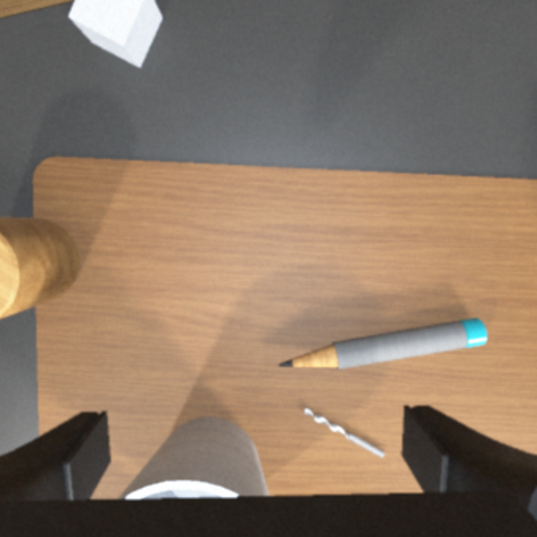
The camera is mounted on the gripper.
For the fingertips to be even with the drill bit at (347, 434), the arm must advance 10.7cm.
From the hand's current position, the block at (116, 13) is to the left.
The arm's lateral step to align the jaws with the marker at (394, 345) is 7.5cm right.
The spot at pixel (135, 29) is located 18.9cm from the end effector's fingertips.
Lining my fingers up with the drill bit at (347, 434) takes a sideways move of 5.4cm right.
Counting only the direction the gripper points, the marker at (394, 345) is ahead of the jaw tips by 9.7cm.
